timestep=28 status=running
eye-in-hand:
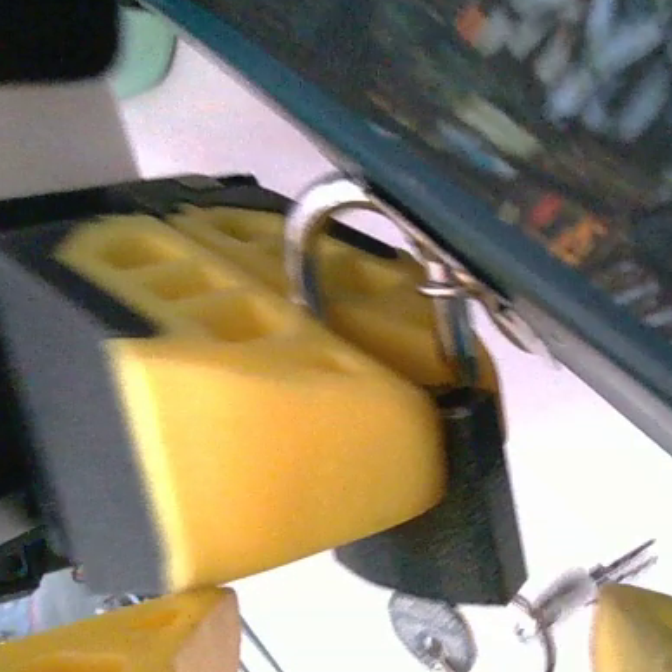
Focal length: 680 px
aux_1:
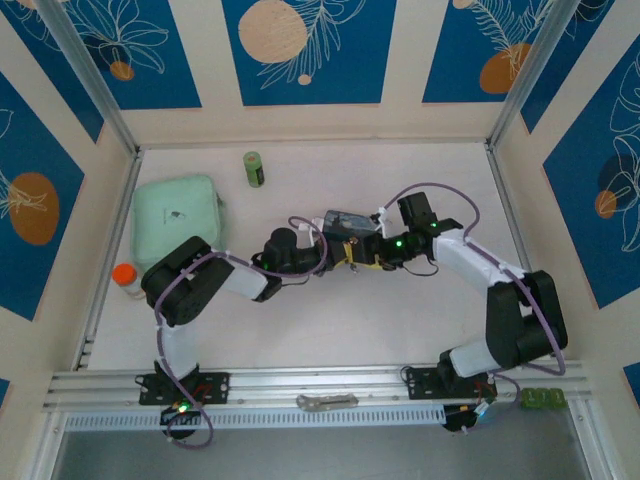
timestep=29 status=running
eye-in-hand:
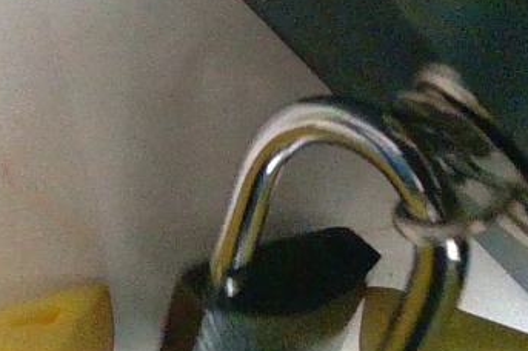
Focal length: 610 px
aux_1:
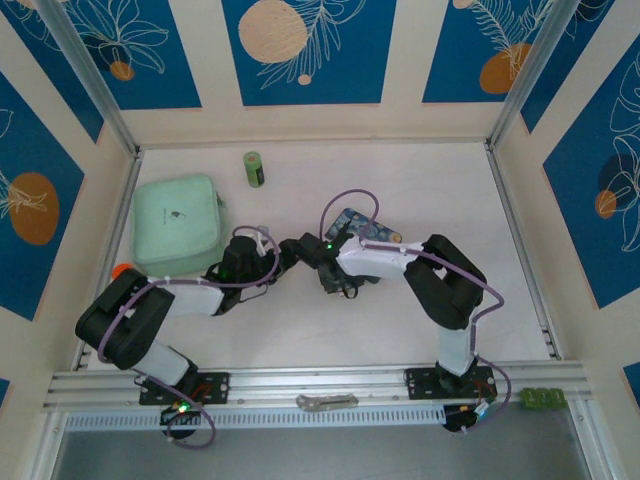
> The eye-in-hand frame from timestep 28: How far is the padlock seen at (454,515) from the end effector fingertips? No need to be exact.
17 mm
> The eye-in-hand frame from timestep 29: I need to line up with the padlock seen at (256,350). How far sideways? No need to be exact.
2 mm to the right
